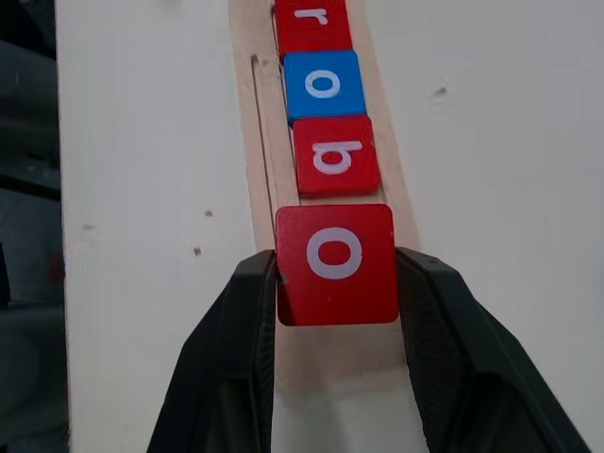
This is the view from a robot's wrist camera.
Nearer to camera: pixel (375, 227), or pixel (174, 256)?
Pixel (375, 227).

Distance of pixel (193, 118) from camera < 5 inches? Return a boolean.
False

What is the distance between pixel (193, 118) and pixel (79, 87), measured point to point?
2.1 inches.

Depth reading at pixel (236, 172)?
6.2 inches.

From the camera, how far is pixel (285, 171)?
6.0 inches.

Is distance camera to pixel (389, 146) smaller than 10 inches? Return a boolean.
True

